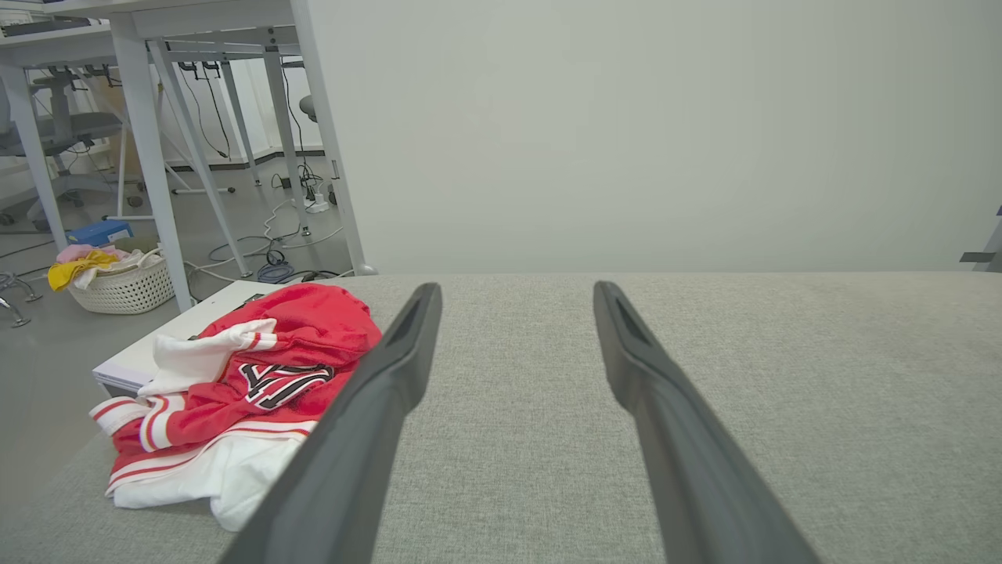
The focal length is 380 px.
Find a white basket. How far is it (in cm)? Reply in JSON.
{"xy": [127, 292], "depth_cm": 104.7}
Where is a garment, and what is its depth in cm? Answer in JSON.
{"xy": [217, 421], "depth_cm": 25.4}
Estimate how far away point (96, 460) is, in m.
0.272
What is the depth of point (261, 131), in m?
2.559
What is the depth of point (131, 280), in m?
1.040
